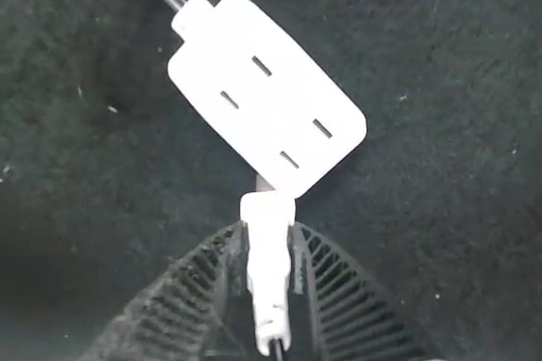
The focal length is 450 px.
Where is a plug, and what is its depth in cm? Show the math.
Location: (238, 68)
Edge pixels: (181, 9), (333, 167)
Size in pixels = √((333 − 181)² + (167 − 9)²) = 219 px
Real size ≈ 5.5 cm
Distance = focal length × real size ÷ size in pixels = 450 × 5.5 ÷ 219 = 11.3 cm
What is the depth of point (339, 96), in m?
0.113
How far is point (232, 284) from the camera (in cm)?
11.3
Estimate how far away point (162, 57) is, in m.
0.128
